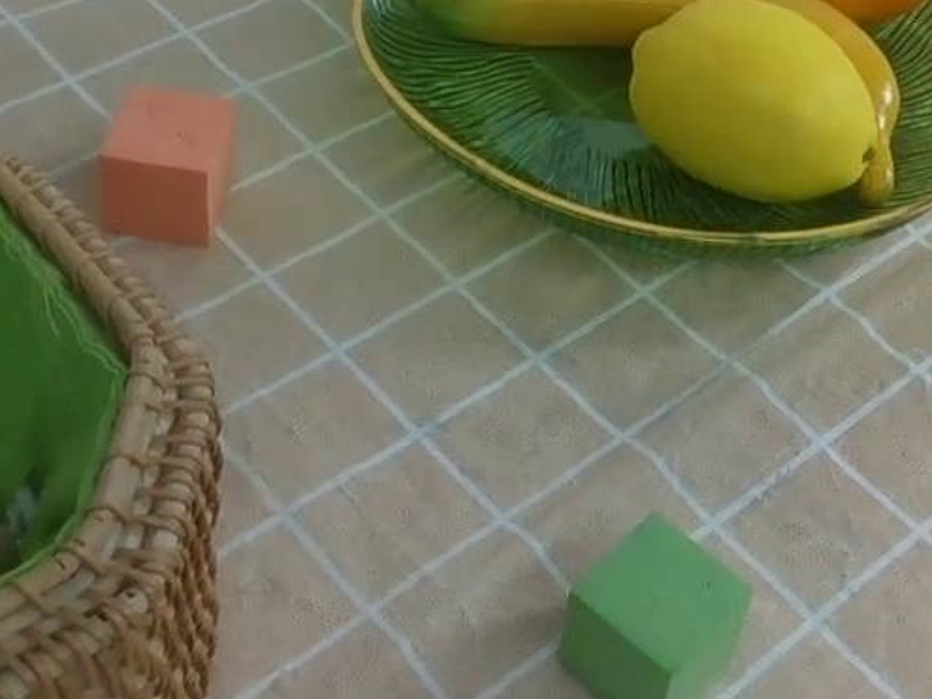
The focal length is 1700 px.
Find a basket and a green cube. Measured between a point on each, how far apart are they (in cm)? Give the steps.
Basket: pixel (44, 681), depth ~ 31.9 cm
Green cube: pixel (656, 601), depth ~ 44.5 cm
Difference across the image ~ 12.7 cm
Depth difference = 44.5 - 31.9 = 12.6 cm
Straight-line distance = sqrt(difference across the image**2 + depth difference**2) = sqrt(12.7**2 + 12.6**2) = 17.9 cm
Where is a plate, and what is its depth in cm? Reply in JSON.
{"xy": [513, 106], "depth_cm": 63.6}
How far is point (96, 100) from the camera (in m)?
0.616
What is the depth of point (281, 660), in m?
0.461
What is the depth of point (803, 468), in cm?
52.8
